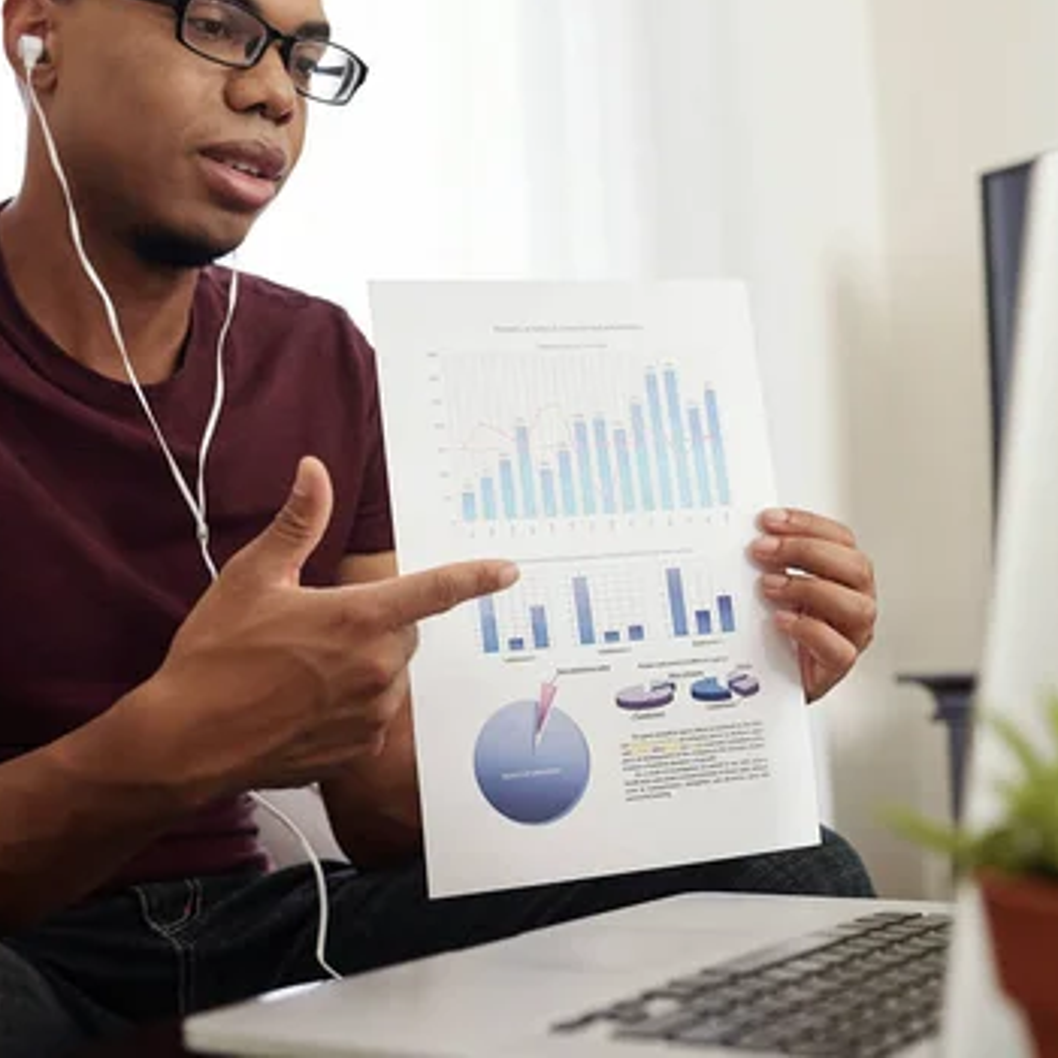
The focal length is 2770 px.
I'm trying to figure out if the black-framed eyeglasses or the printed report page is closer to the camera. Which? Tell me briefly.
Should be the printed report page.
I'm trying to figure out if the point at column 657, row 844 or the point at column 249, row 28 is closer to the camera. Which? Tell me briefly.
Should be the point at column 657, row 844.
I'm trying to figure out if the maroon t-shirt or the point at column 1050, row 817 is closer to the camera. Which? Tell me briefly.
Should be the point at column 1050, row 817.
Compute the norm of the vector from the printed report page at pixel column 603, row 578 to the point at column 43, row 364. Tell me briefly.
Roughly 38 cm in a straight line.
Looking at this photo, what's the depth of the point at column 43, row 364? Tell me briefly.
Its depth is about 151 cm.
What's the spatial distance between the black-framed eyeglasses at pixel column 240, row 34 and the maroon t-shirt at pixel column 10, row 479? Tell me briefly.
29 cm or so.
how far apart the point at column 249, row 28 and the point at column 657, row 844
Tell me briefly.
Around 54 cm.
